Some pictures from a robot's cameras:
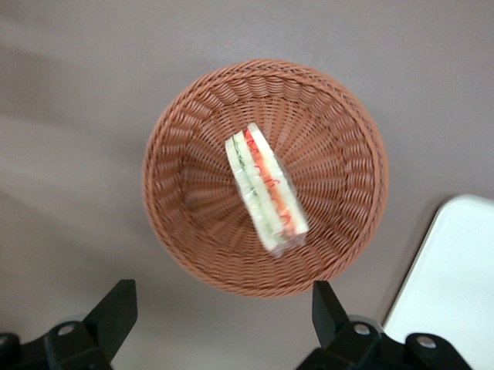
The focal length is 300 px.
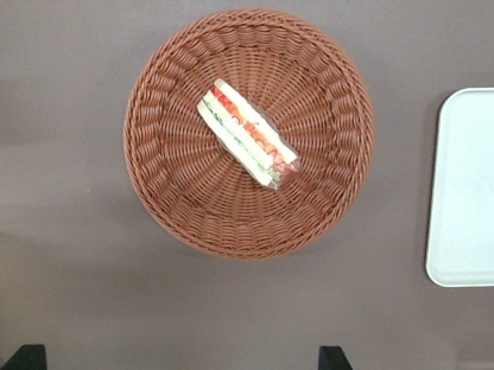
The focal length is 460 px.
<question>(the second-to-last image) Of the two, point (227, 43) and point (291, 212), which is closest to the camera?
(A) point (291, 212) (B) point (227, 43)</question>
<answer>(A) point (291, 212)</answer>
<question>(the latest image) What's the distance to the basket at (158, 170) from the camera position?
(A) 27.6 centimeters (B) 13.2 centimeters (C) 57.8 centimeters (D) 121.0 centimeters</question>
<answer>(C) 57.8 centimeters</answer>
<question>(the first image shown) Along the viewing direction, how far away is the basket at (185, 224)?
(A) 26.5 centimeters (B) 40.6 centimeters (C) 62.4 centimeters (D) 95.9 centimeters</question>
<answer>(B) 40.6 centimeters</answer>
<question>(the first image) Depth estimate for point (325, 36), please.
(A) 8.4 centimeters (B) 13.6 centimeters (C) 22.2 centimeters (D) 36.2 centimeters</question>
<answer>(D) 36.2 centimeters</answer>
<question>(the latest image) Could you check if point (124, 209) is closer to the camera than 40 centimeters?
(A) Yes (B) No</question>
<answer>(B) No</answer>
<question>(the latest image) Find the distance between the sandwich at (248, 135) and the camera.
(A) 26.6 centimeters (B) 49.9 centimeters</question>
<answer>(B) 49.9 centimeters</answer>
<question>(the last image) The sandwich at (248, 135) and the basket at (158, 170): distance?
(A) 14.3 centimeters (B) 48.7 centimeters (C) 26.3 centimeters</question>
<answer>(A) 14.3 centimeters</answer>
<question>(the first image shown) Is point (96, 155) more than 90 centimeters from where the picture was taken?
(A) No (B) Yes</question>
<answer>(A) No</answer>
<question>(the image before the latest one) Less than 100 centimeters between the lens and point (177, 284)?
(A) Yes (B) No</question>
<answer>(A) Yes</answer>
